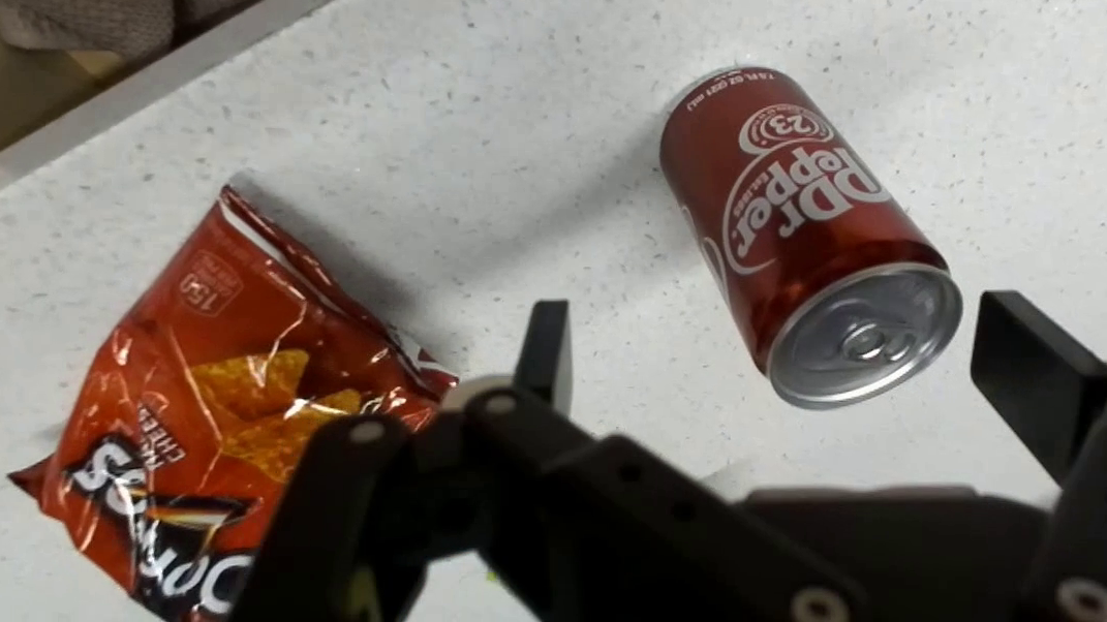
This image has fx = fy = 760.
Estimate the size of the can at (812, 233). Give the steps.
Real size ≈ 11.1 cm
Endpoints: (732, 68), (887, 388)
Size in the image = √((887 − 732)² + (388 − 68)²) = 356 px
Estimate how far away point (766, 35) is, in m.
0.25
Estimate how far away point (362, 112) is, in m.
0.23
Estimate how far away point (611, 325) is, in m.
0.32
